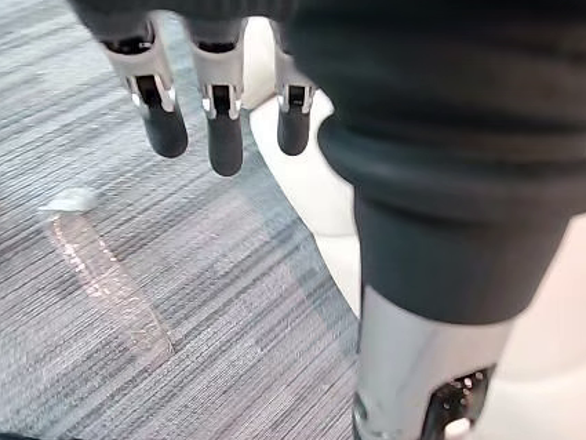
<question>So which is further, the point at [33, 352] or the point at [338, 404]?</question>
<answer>The point at [338, 404].</answer>
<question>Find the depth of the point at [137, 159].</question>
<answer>The camera is 609 millimetres from the point at [137, 159].</answer>
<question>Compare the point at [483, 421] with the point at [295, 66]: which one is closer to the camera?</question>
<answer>The point at [295, 66] sits closer.</answer>
